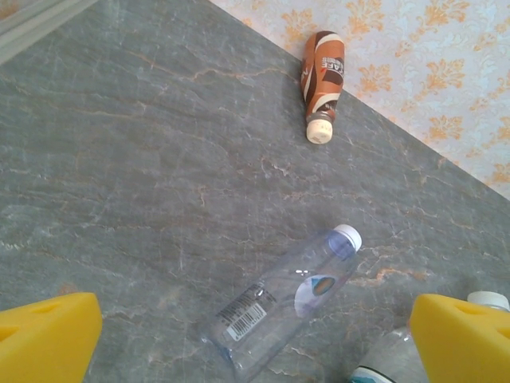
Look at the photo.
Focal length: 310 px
[request] Suppose each object is pasted where the other one was. Is the labelled bottle at pixel (250, 330) now to the left or right of the white cap at pixel (347, 230)?
[reply] right
[request] If this photo were rotated 90 degrees clockwise, would the labelled bottle at pixel (250, 330) be below or above the white cap at pixel (347, 230)?
[reply] above
[request] Going from the top of the image toward the bottom, which do you get to later: the white cap at pixel (347, 230) or the labelled bottle at pixel (250, 330)?
[reply] the labelled bottle
[request] If the gripper's shell got scuffed by the brown bottle at pixel (323, 60), which side, right or left in the camera's view, would the scuff least likely be on?
[reply] left
